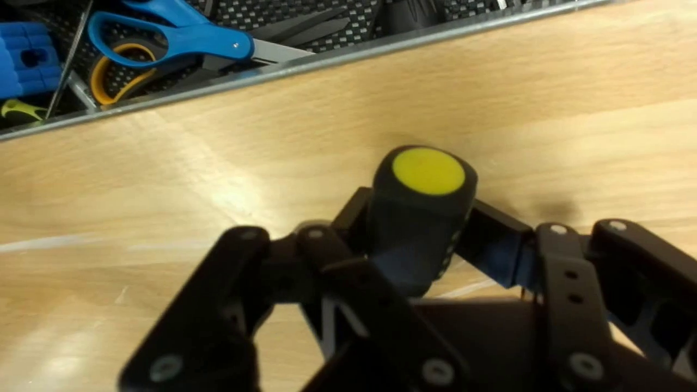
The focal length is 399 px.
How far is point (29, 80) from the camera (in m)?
0.285
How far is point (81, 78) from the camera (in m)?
0.302
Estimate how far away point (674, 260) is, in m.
0.101
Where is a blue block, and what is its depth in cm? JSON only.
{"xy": [19, 70], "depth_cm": 27.8}
